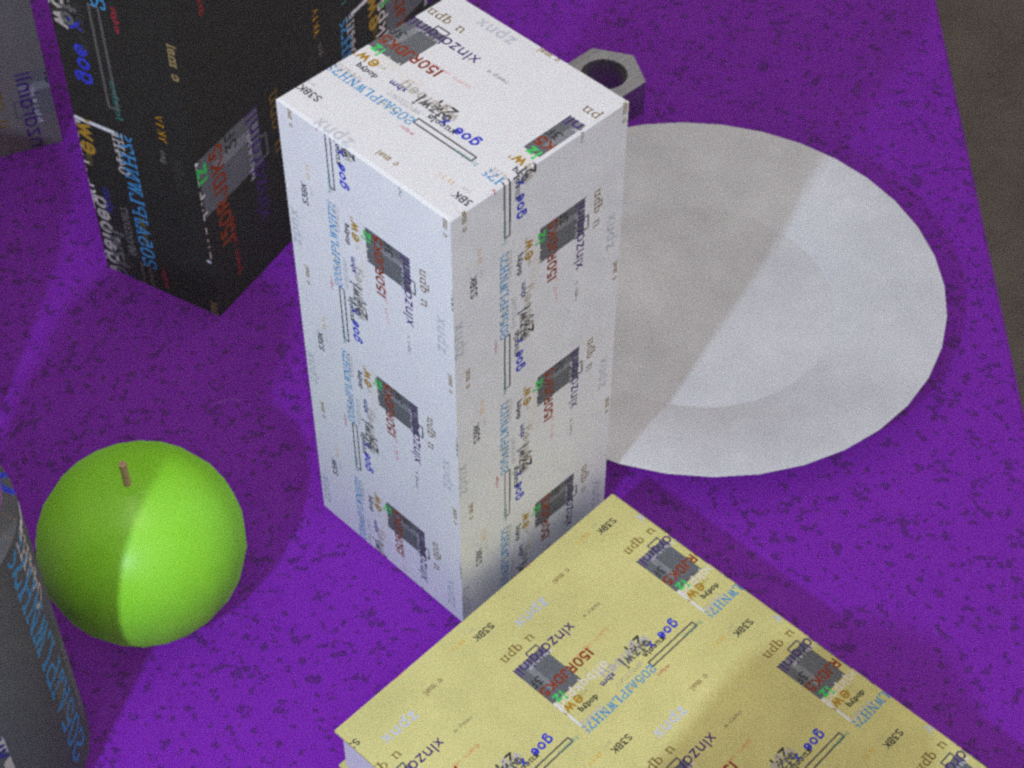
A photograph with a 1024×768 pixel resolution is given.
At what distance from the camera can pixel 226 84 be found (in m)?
0.67

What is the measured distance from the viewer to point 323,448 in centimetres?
64.1

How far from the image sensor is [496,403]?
56.8 centimetres

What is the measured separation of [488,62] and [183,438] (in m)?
0.22

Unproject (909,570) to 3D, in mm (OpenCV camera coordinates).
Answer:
(139, 65, 651)

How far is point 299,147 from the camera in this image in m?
0.53

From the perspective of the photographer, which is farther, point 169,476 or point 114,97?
point 114,97

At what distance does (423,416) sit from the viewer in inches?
22.45

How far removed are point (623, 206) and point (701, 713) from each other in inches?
9.91

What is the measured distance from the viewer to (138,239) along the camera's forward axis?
72.3 cm

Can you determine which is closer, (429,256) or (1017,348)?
(429,256)

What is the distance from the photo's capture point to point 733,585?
619 mm

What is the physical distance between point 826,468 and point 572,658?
138 millimetres

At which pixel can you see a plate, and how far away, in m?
(761, 304), 0.731 m

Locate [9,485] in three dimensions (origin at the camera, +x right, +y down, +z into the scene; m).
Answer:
(-0.139, 0.028, 0.516)

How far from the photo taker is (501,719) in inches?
23.03

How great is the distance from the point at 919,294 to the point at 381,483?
0.773 ft

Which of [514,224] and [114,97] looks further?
[114,97]
